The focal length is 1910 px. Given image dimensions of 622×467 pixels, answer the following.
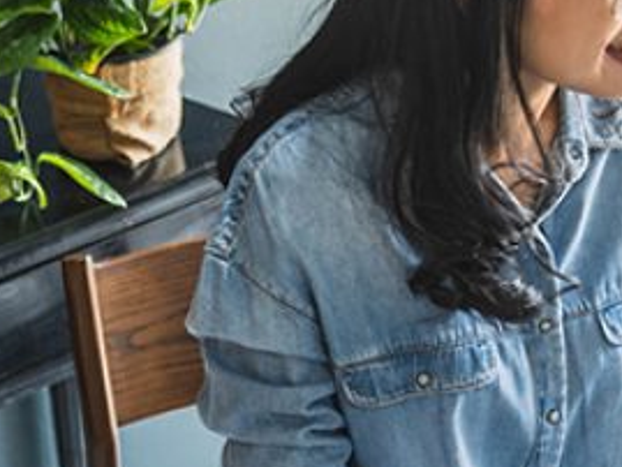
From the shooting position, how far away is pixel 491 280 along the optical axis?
145cm

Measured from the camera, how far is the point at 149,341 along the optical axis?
5.32 ft

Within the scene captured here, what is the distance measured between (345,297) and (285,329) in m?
0.05

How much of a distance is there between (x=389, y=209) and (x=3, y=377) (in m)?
0.56

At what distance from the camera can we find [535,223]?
1491 mm

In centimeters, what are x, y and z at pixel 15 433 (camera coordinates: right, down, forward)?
(-36, 25, 237)

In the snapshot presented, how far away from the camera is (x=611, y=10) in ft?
4.58

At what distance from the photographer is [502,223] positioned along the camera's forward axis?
1.45 m

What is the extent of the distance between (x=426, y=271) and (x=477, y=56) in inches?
6.5

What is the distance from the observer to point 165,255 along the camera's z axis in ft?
5.30

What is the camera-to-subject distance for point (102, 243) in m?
1.88

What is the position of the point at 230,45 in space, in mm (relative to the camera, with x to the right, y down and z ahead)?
(-100, -234, 2390)

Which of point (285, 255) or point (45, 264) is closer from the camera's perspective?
point (285, 255)

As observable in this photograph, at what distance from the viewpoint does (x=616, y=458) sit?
156 centimetres

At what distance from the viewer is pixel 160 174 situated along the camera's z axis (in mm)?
1922

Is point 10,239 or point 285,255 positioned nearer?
point 285,255

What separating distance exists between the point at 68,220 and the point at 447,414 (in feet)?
1.69

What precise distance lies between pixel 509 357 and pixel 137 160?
1.90 feet

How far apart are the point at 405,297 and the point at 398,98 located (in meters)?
0.15

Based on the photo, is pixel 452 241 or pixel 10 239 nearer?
pixel 452 241

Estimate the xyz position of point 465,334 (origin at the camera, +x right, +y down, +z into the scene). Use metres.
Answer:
(0.12, 0.08, 1.46)
